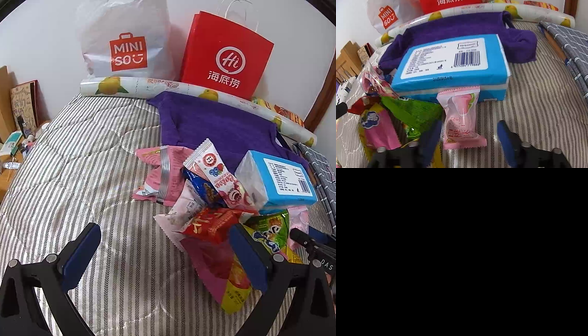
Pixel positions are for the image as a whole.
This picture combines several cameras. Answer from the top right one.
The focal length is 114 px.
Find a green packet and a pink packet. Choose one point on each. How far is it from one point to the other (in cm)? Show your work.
Green packet: at (411, 112), depth ≈ 12.2 cm
Pink packet: at (462, 120), depth ≈ 11.8 cm
Offset across the image ≈ 6.1 cm
Depth offset = 12.2 - 11.8 = 0.4 cm
Distance = √(offset across the image² + depth offset²) = √(6.1² + 0.4²) = 6.1 cm
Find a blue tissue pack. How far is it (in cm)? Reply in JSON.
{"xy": [452, 63], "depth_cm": 12.8}
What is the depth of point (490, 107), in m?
0.155
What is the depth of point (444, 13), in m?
0.298
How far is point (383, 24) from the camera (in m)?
0.315
